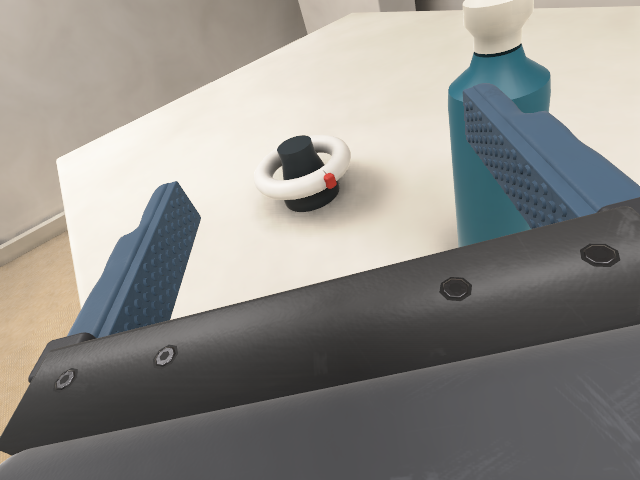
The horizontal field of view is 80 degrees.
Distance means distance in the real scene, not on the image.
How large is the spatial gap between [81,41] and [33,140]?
64.4 centimetres

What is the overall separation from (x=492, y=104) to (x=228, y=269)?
0.372m

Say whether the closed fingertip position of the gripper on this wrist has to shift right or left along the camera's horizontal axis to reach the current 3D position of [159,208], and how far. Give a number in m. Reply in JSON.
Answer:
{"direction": "left", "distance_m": 0.057}

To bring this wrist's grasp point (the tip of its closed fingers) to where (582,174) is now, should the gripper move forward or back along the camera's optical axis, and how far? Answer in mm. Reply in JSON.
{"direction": "back", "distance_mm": 64}

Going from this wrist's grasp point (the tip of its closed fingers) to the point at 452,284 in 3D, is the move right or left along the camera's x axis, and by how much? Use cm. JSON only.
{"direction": "right", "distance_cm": 2.1}

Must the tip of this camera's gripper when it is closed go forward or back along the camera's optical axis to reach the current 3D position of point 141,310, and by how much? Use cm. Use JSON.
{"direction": "back", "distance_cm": 3.8}

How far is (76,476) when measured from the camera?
55mm

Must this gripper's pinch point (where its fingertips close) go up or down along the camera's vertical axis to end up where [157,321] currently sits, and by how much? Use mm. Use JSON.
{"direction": "down", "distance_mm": 56}

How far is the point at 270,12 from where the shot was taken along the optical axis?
8.877 ft

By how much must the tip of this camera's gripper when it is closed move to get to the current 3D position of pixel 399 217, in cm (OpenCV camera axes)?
(8.9, 0.6, 27.9)

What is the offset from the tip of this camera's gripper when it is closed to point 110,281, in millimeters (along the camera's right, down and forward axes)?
(-61, 43, -37)

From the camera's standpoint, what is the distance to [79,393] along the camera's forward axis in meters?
0.067

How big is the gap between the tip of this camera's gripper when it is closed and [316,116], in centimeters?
58.9

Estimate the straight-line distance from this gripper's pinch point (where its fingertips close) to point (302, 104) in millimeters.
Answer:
667

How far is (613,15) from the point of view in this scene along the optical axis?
2.173 ft

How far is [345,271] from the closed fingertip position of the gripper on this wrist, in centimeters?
25.0

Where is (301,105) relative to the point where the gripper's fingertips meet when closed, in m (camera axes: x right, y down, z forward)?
(-0.036, -0.237, 0.618)

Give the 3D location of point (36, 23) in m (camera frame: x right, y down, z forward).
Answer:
(-1.528, -1.167, 2.072)

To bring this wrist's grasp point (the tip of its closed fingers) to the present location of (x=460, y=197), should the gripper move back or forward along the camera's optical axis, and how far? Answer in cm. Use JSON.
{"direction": "forward", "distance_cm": 13.8}

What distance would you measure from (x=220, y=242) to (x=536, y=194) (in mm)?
436
